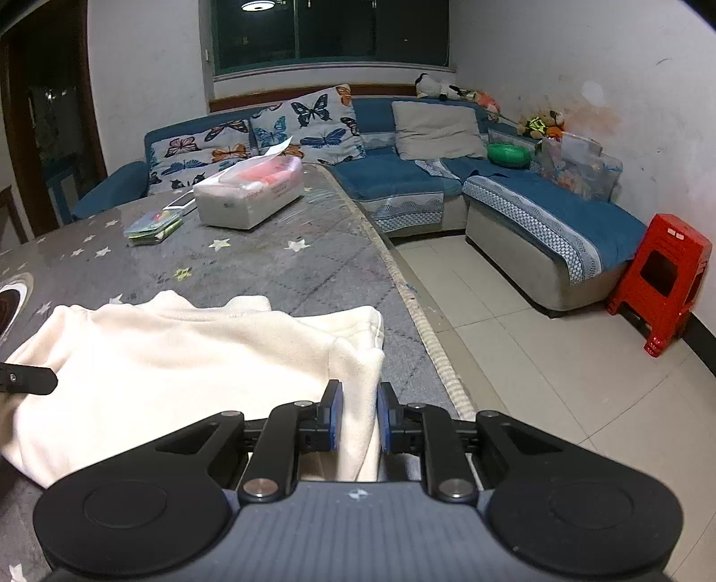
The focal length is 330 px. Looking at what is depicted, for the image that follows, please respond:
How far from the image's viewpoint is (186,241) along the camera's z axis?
1.129 ft

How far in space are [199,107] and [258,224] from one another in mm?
1947

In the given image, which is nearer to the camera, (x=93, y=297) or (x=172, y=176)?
(x=93, y=297)

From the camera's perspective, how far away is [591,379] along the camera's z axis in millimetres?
966

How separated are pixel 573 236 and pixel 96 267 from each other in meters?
1.348

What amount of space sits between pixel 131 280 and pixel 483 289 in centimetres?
133.9

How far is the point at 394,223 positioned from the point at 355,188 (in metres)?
0.253

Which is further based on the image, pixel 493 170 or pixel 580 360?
pixel 493 170

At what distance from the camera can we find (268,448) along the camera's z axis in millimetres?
70

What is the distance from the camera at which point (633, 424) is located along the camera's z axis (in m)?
0.791

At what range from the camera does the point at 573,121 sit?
4.728 ft

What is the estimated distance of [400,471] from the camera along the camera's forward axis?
0.440ft

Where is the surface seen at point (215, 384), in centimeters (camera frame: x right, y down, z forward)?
(-7.3, 3.8, 15.8)

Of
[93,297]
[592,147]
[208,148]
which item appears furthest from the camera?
[208,148]

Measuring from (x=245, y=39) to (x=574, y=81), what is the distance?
7.907 ft

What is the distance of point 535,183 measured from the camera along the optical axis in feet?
4.785

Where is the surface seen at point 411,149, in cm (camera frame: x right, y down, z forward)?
(33.0, -98.8, 185.7)

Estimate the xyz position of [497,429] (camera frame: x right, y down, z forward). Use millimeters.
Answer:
(36, 31, 77)

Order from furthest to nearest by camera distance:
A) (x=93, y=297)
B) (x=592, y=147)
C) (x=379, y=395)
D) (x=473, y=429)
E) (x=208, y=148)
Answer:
(x=208, y=148) → (x=592, y=147) → (x=93, y=297) → (x=379, y=395) → (x=473, y=429)

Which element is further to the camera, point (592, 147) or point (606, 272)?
point (592, 147)

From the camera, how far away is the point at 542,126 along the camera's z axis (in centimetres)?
161.7

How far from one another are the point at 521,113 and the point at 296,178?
226.4 cm

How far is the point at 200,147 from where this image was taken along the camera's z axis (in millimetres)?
1572
